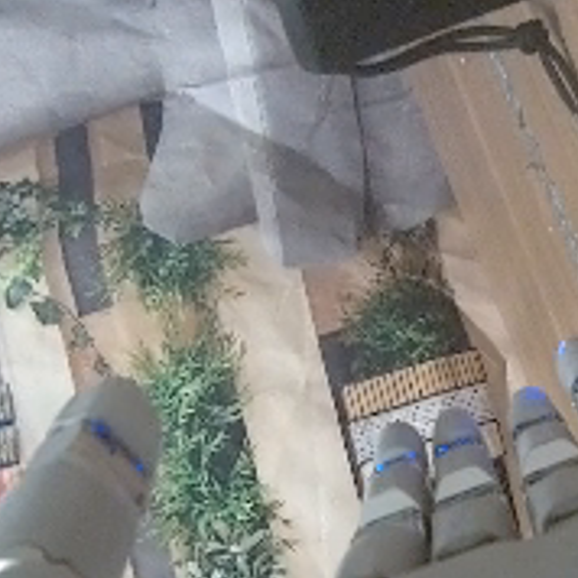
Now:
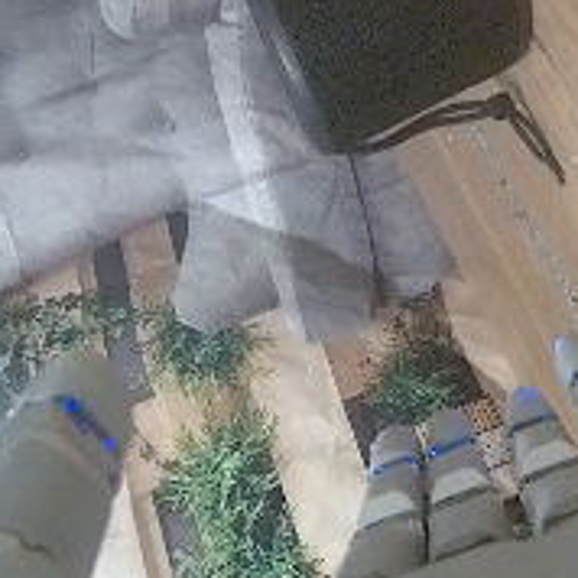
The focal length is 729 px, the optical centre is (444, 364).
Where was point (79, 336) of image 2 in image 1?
[32, 229]
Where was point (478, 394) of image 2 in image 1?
[465, 345]
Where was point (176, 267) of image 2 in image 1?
[146, 165]
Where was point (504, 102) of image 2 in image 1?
[537, 32]
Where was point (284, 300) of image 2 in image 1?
[262, 216]
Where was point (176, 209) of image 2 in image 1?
[152, 98]
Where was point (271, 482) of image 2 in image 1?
[232, 414]
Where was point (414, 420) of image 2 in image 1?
[393, 369]
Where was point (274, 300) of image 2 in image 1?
[252, 215]
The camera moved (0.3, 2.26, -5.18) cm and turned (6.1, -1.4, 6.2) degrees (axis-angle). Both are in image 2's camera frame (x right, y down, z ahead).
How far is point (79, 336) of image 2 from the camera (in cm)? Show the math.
Same point in image 1: (32, 229)
Lens distortion: small, but non-square pixels can throw off triangulation
Depth by eye ≈ 68.7 cm
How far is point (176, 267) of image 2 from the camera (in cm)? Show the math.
Same point in image 1: (146, 165)
Lens distortion: small, but non-square pixels can throw off triangulation
Depth by eye ≈ 72.9 cm
